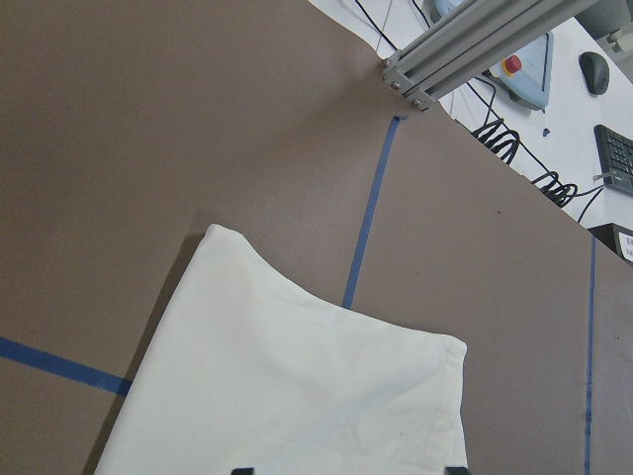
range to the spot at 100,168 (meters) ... 0.323
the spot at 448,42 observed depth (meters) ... 0.443
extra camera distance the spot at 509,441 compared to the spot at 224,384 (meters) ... 0.160
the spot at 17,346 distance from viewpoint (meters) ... 0.272
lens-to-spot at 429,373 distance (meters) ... 0.446
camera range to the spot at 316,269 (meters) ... 0.404
